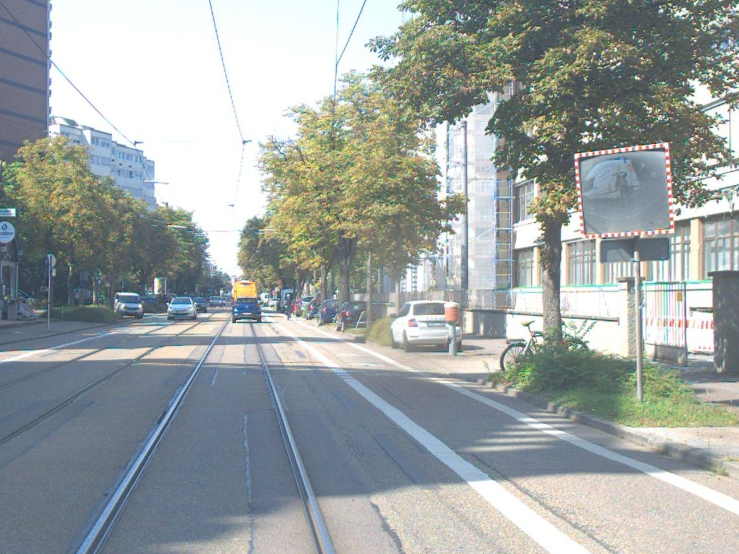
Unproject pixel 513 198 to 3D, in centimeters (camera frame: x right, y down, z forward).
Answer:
(983, -511, 7298)

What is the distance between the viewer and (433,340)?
101ft

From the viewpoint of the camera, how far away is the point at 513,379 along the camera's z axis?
1864 cm

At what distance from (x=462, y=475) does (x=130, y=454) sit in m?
3.25

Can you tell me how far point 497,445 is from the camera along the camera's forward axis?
11187mm

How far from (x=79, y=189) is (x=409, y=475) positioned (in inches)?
2163

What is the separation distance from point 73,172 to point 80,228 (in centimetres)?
406

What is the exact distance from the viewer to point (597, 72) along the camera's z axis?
17.6m

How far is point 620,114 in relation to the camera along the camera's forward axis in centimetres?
2070

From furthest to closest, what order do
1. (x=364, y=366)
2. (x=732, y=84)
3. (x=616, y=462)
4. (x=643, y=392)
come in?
(x=364, y=366)
(x=732, y=84)
(x=643, y=392)
(x=616, y=462)

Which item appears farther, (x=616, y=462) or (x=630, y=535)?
(x=616, y=462)

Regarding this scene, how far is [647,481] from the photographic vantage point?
9.18 meters

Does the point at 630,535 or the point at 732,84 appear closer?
the point at 630,535

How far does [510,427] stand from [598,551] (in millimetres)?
6533

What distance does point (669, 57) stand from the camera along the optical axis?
1776 centimetres

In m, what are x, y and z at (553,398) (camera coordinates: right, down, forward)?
(2.75, 1.74, 16.01)

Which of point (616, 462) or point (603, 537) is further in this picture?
point (616, 462)

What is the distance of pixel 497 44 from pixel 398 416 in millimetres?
7124

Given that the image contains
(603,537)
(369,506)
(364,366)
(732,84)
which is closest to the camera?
(603,537)

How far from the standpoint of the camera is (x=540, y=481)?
8.91m

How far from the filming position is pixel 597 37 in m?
16.1

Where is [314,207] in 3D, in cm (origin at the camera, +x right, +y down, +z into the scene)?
(-303, -362, 5755)

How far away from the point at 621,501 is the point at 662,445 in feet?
11.7
